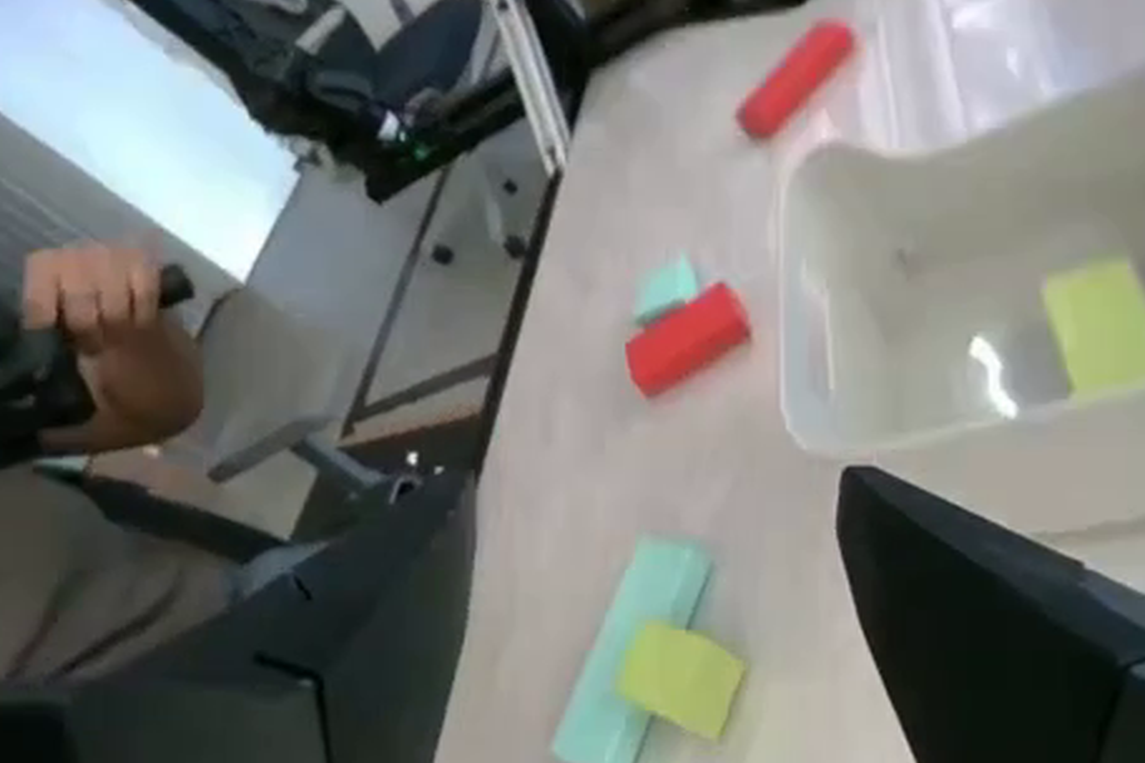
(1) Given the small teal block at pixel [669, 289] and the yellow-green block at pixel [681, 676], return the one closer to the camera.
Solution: The yellow-green block
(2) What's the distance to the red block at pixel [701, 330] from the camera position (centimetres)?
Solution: 39 centimetres
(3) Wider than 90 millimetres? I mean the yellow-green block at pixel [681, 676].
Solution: No
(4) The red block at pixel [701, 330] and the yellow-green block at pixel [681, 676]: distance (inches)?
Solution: 7 inches
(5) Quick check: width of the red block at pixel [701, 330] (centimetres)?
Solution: 3 centimetres
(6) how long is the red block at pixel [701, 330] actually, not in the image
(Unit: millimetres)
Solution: 64 millimetres
